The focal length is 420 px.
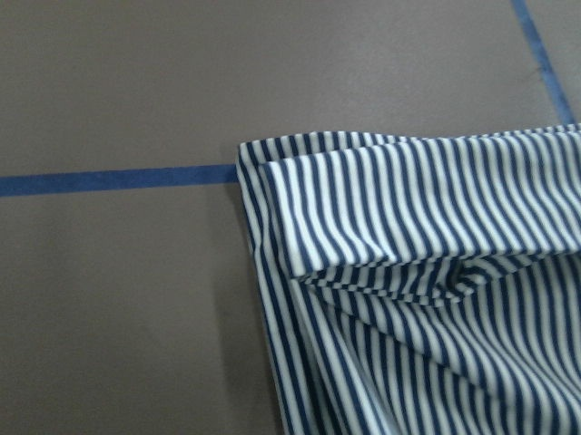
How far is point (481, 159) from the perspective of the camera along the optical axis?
18.4 centimetres

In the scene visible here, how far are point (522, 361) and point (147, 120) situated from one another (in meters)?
0.203

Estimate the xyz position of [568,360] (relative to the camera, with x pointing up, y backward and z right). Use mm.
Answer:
(-61, -181, 120)

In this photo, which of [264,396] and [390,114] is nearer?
[264,396]

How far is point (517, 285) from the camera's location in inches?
7.47

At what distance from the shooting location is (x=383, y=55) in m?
0.236

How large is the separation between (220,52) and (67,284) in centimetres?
13.9

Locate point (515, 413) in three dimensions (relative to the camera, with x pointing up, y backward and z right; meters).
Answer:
(-0.078, -0.169, 0.090)

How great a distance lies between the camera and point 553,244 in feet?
0.581

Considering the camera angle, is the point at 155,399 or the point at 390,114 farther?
the point at 390,114

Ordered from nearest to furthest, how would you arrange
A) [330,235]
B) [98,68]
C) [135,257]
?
1. [330,235]
2. [135,257]
3. [98,68]

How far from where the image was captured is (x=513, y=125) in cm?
22.9

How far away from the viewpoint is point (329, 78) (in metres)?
0.227

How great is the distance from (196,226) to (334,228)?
6.6 centimetres

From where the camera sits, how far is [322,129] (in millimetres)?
216

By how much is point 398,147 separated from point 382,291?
6.1 cm

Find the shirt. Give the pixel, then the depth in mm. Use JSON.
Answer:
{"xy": [427, 299], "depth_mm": 179}

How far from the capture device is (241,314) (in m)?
0.183
